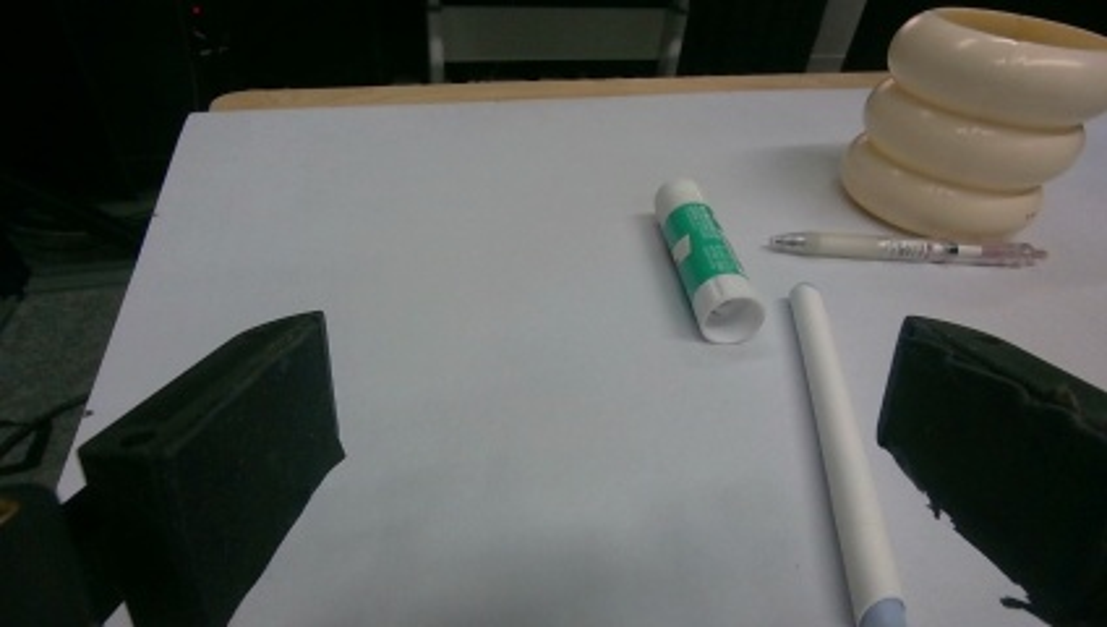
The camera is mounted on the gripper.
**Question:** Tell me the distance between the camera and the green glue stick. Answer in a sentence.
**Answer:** I'd say 8.4 inches.

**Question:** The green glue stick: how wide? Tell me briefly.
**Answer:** Around 0.9 inches, I'd say.

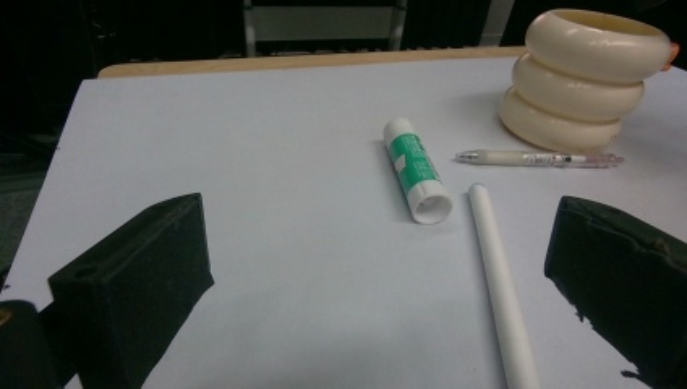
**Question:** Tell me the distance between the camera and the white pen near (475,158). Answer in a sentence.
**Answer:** I'd say 10.9 inches.

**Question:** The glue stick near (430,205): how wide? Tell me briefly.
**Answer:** Around 0.9 inches, I'd say.

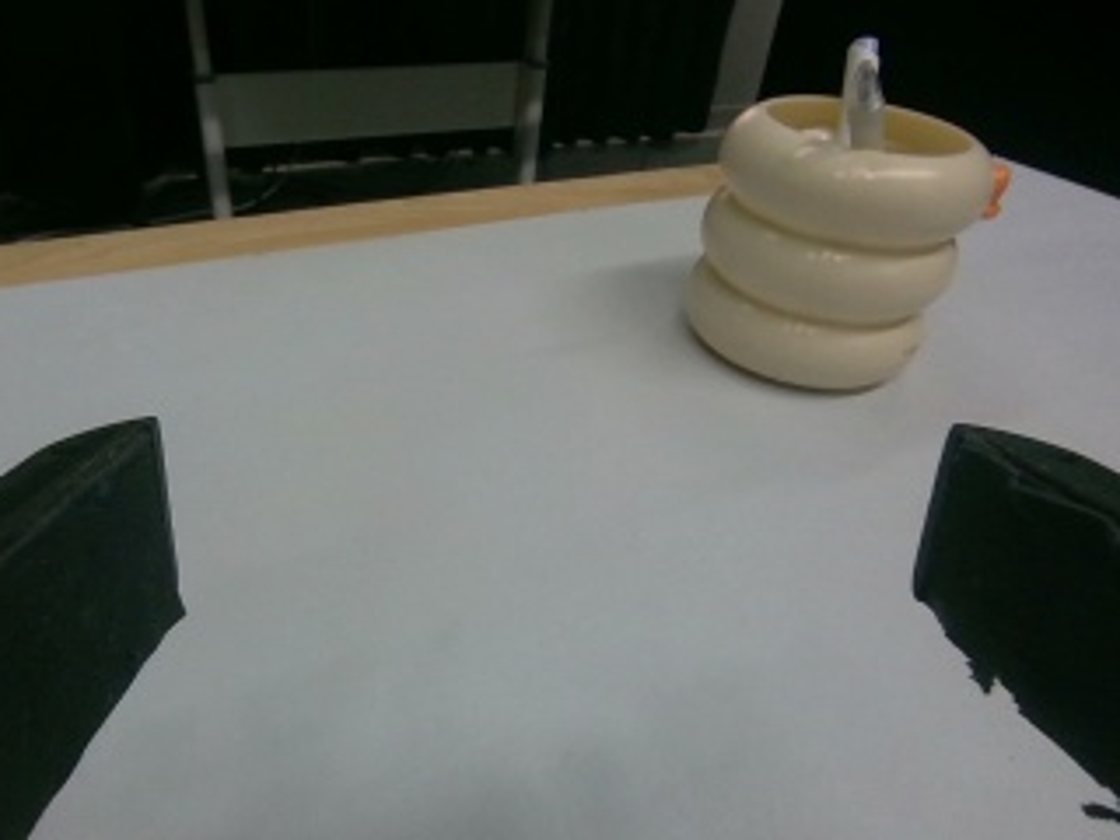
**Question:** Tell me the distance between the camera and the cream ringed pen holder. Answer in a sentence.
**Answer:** I'd say 10.8 inches.

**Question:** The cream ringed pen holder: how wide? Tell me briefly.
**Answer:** Around 3.9 inches, I'd say.

